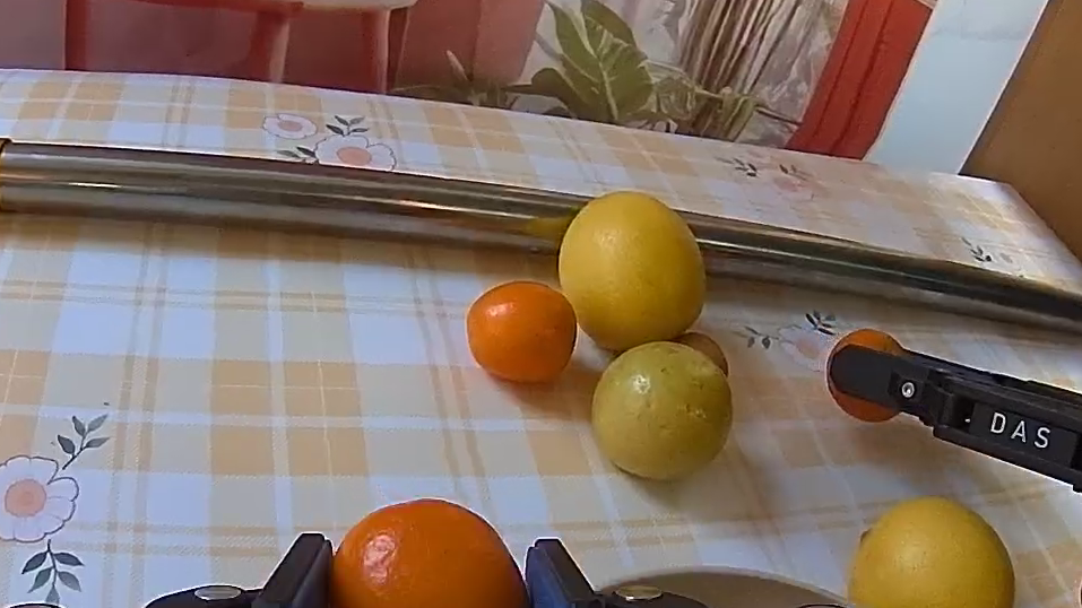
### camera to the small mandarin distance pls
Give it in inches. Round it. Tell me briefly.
The small mandarin has a depth from the camera of 11 in.

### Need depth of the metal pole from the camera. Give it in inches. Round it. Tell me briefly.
The distance from the camera to the metal pole is 13 in.

